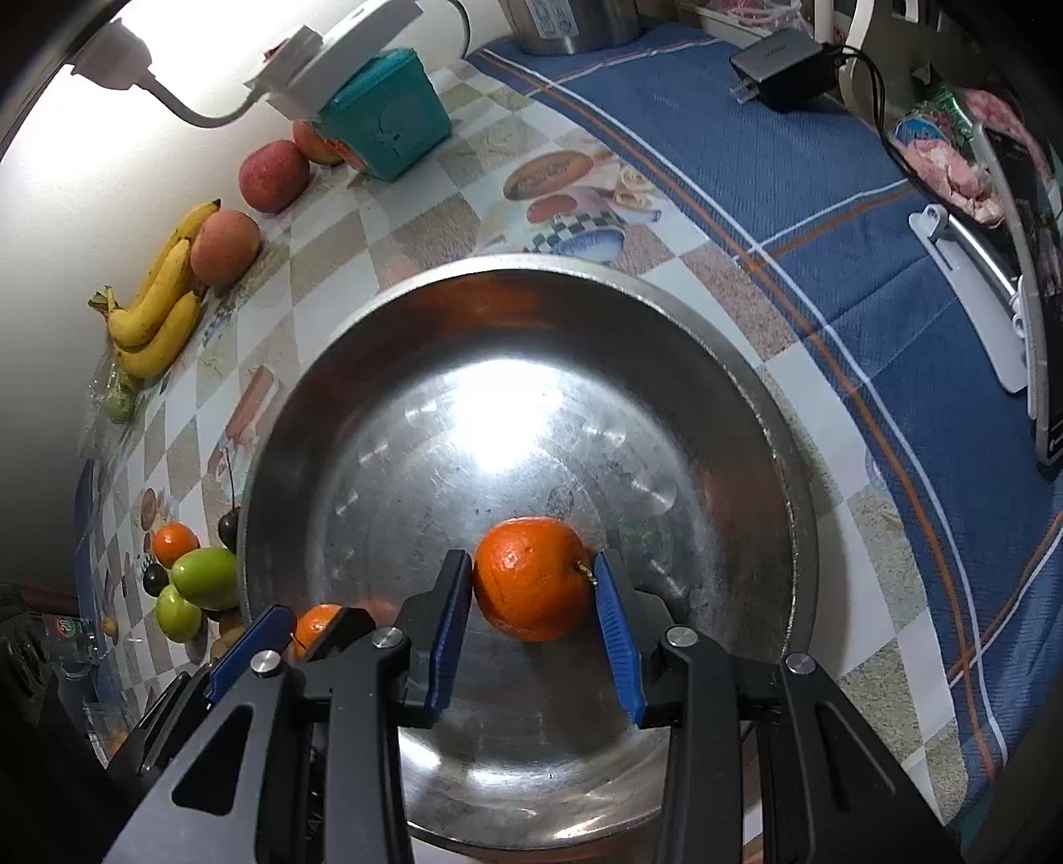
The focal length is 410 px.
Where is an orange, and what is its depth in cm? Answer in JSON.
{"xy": [529, 586], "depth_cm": 10.4}
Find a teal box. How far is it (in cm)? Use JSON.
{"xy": [382, 139], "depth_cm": 20.0}
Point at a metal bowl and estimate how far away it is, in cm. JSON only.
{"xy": [496, 388], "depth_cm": 16.9}
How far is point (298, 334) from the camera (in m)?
0.22
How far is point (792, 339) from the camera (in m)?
0.14
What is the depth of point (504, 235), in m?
0.19
